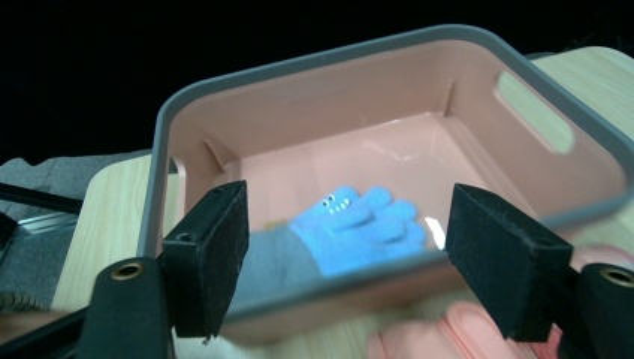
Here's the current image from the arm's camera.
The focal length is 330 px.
Is the blue glove @ [352, 228] or is the pink bin @ [389, 90] the farther one from the camera? The pink bin
From this vantage point, how far off is pixel [138, 225]? In centimeters, please. 29.9 cm
Which one is closer to the lens, pixel [483, 97] or pixel [184, 259], in this image? Pixel [184, 259]
Which sits in front relative to the camera, pixel [304, 289] or pixel [486, 141]? Pixel [304, 289]
Pixel [307, 238] — depth? In centimeters, please. 25.6 cm
Where along the depth axis is pixel [317, 91], counting from the camera? In centimeters, please. 29.3 cm
